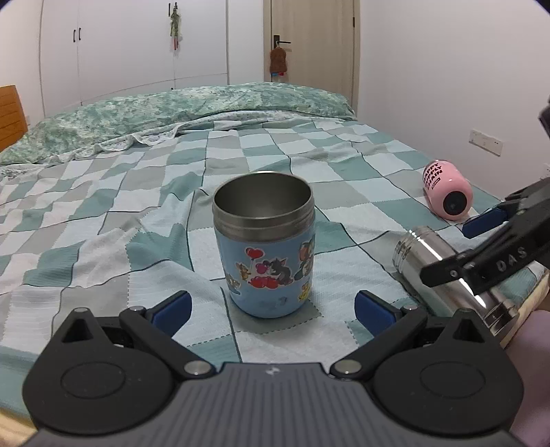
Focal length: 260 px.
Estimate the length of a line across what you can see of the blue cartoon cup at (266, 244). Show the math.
True span ≈ 12.9 cm
Endpoints: (260, 171), (273, 318)
Span in the image = √((273 - 260)² + (318 - 171)²) = 148 px
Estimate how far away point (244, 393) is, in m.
0.052
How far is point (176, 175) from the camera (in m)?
0.513
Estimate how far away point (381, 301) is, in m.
0.116
